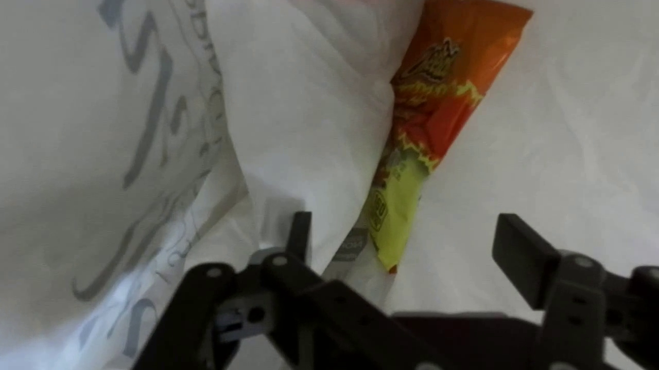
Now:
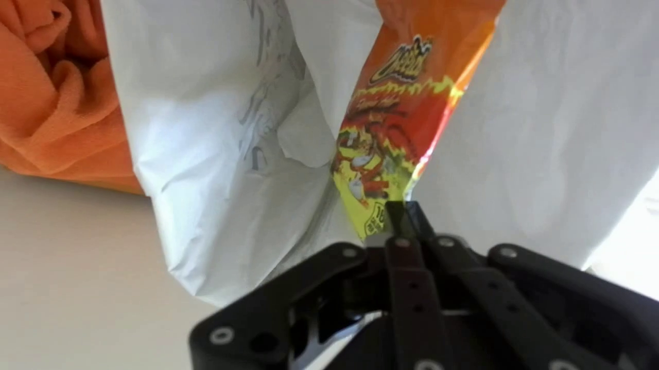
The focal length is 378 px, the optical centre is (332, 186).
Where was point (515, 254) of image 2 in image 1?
on the gripper
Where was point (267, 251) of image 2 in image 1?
out of view
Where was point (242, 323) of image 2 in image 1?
on the gripper
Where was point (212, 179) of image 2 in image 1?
out of view
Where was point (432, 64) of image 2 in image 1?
moved
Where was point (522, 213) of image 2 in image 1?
out of view
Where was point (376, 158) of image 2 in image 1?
moved
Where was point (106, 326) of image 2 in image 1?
out of view
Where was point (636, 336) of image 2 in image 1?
on the gripper
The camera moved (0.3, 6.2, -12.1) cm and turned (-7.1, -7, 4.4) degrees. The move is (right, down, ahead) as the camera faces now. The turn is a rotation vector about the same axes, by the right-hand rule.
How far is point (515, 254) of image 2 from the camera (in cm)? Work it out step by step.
Match in image 1: it moves with the camera, so can't triangulate
Depth ≈ 11.8 cm
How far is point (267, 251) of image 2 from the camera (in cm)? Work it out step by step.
Match in image 1: out of view, so can't triangulate
Depth ≈ 23.4 cm
